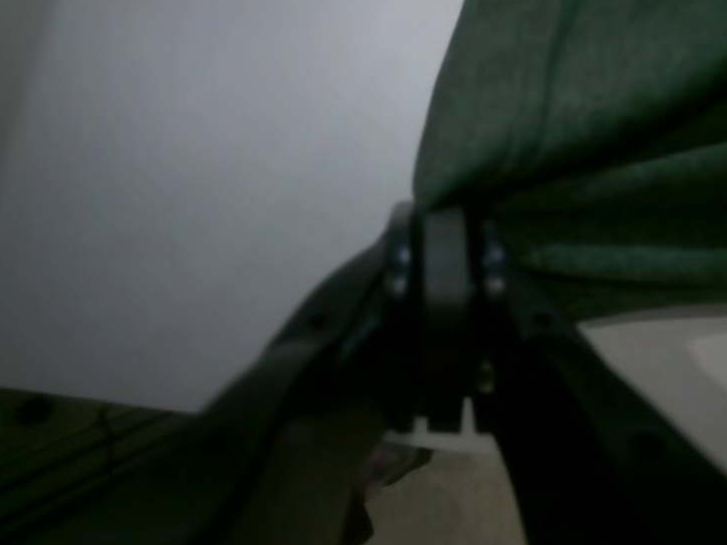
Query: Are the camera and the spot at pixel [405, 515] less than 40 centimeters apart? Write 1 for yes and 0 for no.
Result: 0
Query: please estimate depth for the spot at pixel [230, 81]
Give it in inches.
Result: I'd estimate 10.6 inches.
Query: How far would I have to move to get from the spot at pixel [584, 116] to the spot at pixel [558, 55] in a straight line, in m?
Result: I get 0.022 meters.
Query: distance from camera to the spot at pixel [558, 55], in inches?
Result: About 6.1 inches from the camera.
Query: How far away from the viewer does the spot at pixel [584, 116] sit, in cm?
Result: Approximately 14.7 centimeters.
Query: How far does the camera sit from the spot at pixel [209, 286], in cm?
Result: Looks like 28.8 centimeters.
